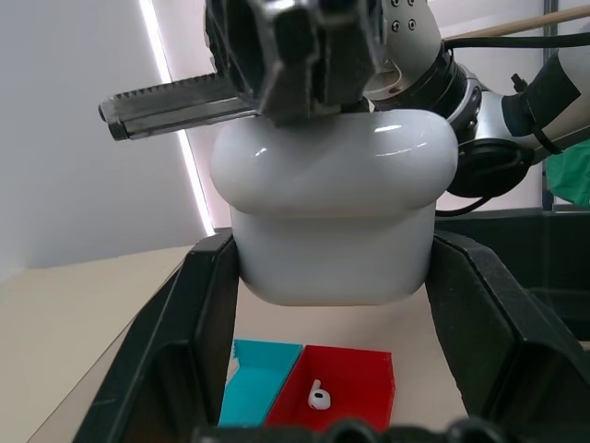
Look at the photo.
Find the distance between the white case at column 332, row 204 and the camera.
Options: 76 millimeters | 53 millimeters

76 millimeters

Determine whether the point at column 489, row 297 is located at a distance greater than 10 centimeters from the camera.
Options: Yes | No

No

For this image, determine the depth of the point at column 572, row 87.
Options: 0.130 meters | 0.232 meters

0.232 meters

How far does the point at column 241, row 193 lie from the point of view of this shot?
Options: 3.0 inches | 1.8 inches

3.0 inches

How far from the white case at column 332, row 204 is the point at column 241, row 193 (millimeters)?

19 millimeters

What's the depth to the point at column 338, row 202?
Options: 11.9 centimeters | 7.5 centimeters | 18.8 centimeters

7.5 centimeters

